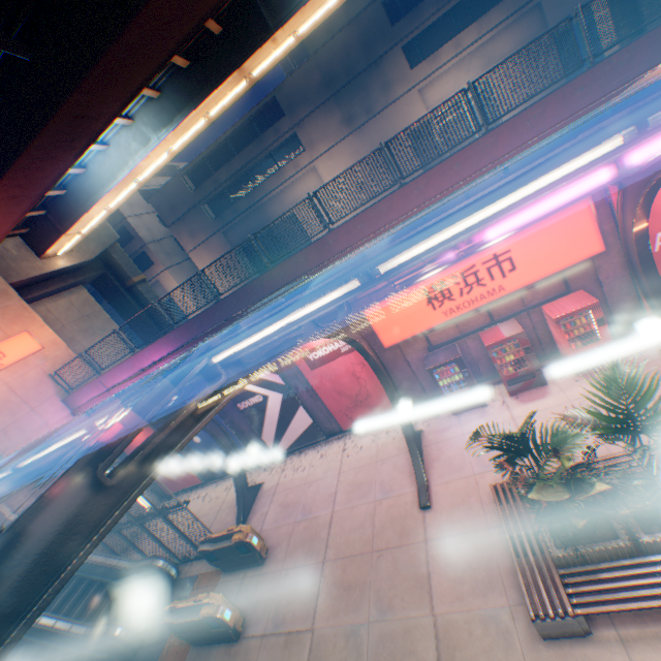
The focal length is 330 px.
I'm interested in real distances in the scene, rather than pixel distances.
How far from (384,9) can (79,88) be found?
24.8m

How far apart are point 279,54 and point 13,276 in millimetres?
16466

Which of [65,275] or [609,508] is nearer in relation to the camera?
[609,508]

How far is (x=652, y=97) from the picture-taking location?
2525 millimetres

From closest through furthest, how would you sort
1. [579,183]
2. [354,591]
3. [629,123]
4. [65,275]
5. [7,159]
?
[629,123] < [354,591] < [579,183] < [7,159] < [65,275]

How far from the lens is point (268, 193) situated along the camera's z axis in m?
30.0

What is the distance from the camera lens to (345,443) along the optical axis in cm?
1304

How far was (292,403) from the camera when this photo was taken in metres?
13.2

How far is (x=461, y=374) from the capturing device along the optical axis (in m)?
10.4

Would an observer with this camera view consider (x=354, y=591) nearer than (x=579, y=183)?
Yes

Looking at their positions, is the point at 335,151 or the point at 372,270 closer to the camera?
the point at 372,270

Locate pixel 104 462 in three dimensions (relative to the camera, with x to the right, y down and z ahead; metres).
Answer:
(-1.80, 1.05, 2.63)

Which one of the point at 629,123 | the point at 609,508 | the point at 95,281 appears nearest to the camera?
the point at 629,123

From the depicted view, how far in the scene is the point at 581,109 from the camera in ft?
26.1

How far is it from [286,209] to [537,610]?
30.7 metres

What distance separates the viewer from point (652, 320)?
9.70 meters

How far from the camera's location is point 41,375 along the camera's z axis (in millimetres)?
15406

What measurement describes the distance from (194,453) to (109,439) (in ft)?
48.1

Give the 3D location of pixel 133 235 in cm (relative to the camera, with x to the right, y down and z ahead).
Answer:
(-2005, -963, 3369)

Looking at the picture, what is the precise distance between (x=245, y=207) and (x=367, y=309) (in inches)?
968

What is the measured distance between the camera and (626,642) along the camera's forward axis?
5.06 m

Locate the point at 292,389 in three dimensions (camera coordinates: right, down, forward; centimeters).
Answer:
(-149, 235, 1309)

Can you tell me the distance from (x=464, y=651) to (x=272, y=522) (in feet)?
23.7
